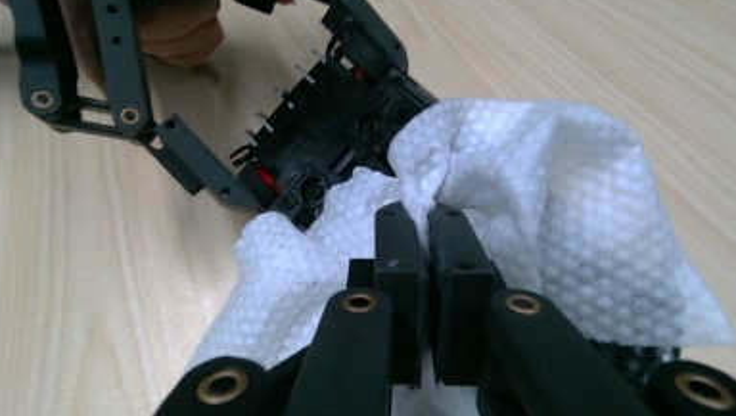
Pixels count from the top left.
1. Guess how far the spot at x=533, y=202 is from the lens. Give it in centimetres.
Maybe 8.6cm.
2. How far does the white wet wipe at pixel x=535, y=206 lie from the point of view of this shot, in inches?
Maybe 3.4in.
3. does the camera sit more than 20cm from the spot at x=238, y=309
no
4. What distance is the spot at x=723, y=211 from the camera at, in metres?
0.156m.
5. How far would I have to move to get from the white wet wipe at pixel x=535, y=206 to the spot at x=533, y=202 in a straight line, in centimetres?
It's about 0.1cm.
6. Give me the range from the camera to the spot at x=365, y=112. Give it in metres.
Around 0.140m.
